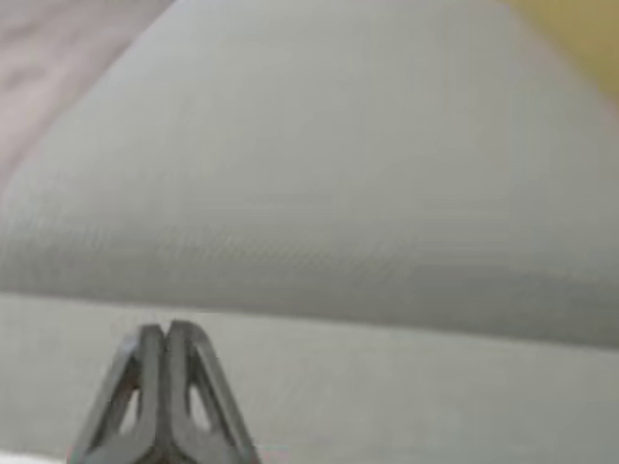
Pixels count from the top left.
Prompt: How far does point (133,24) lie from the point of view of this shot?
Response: Looks like 235.4 cm.

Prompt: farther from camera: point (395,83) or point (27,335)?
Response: My answer is point (395,83).

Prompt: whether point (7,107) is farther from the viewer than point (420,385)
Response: Yep

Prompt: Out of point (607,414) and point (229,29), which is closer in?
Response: Point (607,414), it seems.

